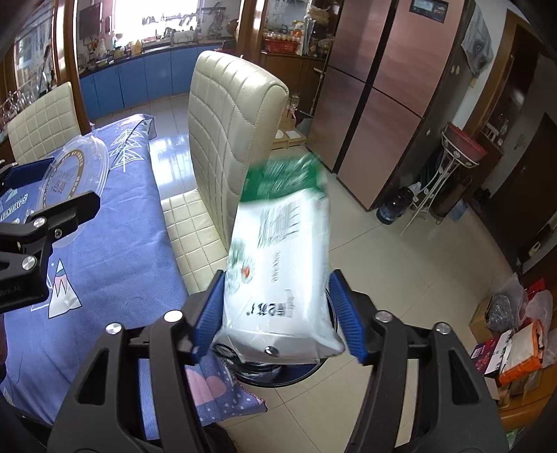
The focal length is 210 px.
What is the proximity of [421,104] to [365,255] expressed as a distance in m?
0.95

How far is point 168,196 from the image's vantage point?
1.34 meters

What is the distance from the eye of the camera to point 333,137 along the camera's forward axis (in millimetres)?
1497

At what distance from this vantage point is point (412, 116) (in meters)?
0.89

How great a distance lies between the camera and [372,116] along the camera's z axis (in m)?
1.12

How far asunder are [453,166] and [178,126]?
246.5 centimetres

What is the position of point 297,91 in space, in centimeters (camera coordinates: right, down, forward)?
(17.0, -115.4, 160.3)

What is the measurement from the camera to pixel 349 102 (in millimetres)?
1224

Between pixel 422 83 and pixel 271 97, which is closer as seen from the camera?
pixel 271 97

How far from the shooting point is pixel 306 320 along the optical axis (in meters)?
0.09

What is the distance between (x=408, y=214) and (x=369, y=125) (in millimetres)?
845

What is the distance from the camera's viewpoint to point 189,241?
0.63 m

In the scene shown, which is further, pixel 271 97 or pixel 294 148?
pixel 294 148

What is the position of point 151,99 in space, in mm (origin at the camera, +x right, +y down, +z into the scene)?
(-1774, -1758, 2255)

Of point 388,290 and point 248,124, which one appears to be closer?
point 248,124

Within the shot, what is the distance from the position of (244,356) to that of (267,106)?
26.0 centimetres

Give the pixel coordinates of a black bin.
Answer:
(279, 373)

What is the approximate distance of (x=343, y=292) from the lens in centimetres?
9.0

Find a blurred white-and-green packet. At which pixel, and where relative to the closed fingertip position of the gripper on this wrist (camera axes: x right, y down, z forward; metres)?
(282, 265), offset (0.001, -0.017, -0.028)
